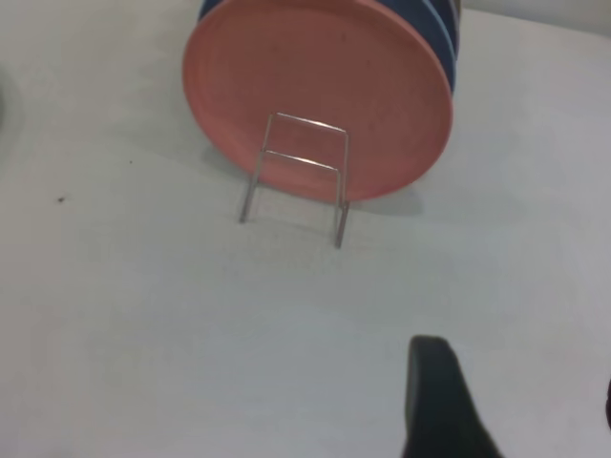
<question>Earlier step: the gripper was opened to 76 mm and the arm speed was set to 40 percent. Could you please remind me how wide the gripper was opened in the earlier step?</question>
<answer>76 mm</answer>
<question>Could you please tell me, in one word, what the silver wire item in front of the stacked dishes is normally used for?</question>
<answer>Holding</answer>
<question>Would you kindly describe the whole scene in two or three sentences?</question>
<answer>A reddish plate stands upright in a metal wire rack on a pale surface, with dark blue dishware behind it. A blurry dark shape, probably part of the gripper, reaches in from the bottom edge. Much of the surface in the middle is empty.</answer>
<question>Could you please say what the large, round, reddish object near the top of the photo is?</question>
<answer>A plate</answer>
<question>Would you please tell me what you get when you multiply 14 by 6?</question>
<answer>Multiplying 14 by 6 gives 84.</answer>
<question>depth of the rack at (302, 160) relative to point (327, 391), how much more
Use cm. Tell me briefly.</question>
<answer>Looks like 7.2 cm.</answer>
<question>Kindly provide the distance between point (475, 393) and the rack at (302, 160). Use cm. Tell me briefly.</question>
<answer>Best guess: 23.5 cm.</answer>
